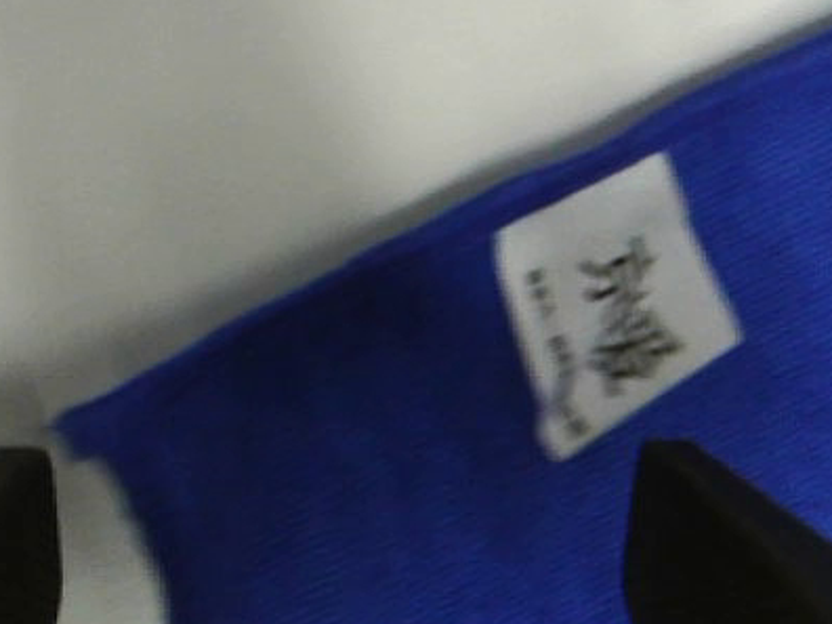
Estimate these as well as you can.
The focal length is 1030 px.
The gripper's remaining advance to be level with the white tag at pixel (616, 301) is 27 millimetres.
In my own camera frame, to point at the white tag at pixel (616, 301) I have to go up.
Lining my fingers up with the white tag at pixel (616, 301) takes a sideways move of 38 millimetres right.
